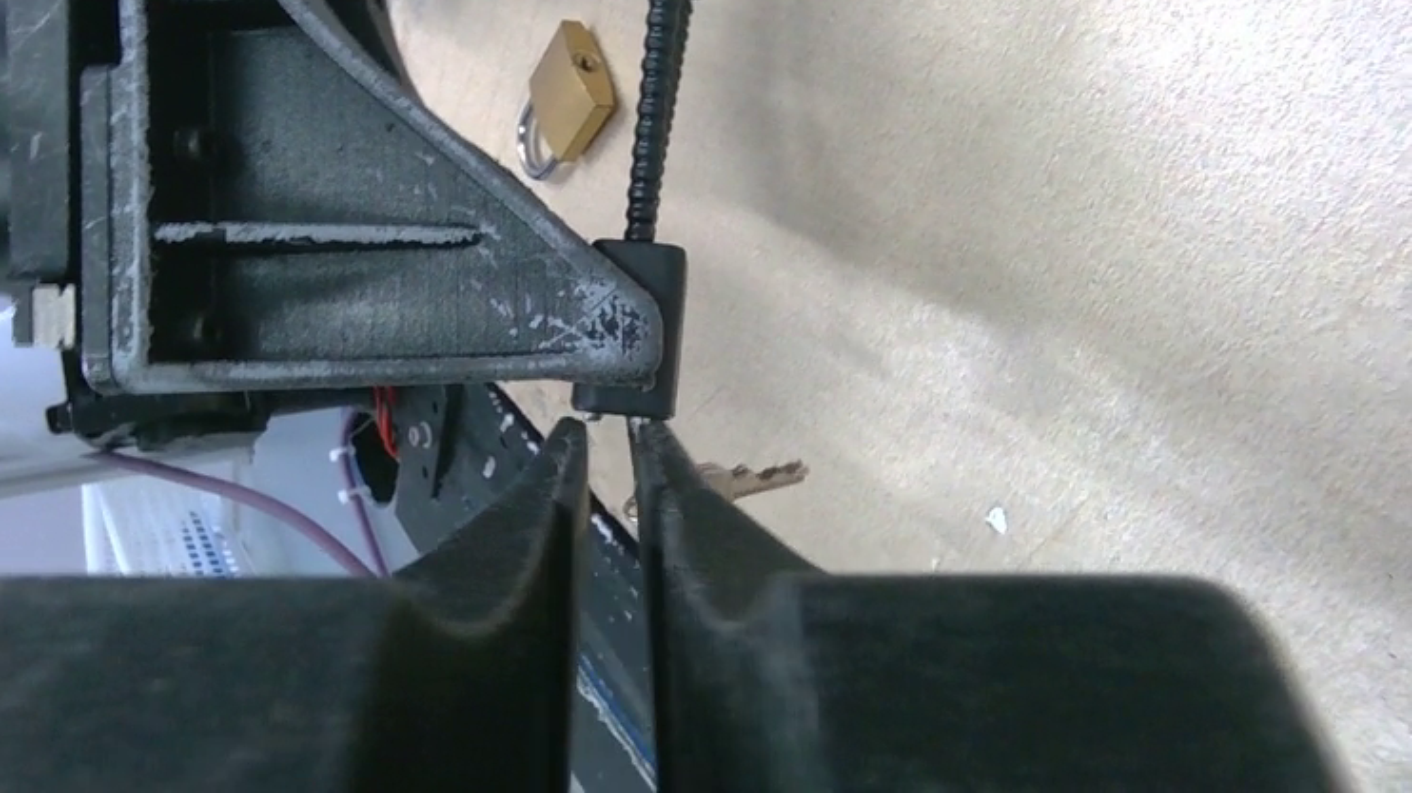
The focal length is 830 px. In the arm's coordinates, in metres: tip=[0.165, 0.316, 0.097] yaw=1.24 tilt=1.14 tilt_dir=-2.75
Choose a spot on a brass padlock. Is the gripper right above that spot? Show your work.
Brass padlock: at (568, 109)
Spot straight below the gripper: (909, 383)
Gap right in the image ≈ -0.127 m
Gap up in the image ≈ 0.077 m
Image right, in the arm's axes = (cos(yaw), sin(yaw)) = (cos(1.24), sin(1.24)) = (0.325, 0.946)
Image up, in the arm's axes = (-sin(yaw), cos(yaw)) = (-0.946, 0.325)
Move = gap right × image right + gap up × image up = -0.127 × (0.325, 0.946) + 0.077 × (-0.946, 0.325) = (-0.114, -0.095) m
Goal = tip + move = (0.165, 0.316) + (-0.114, -0.095) = (0.051, 0.221) m
Distance to move = √((-0.114)² + (-0.095)²) = 0.148 m
Lined up (within 0.02 m)? 0.148 ≥ 0.02, so no
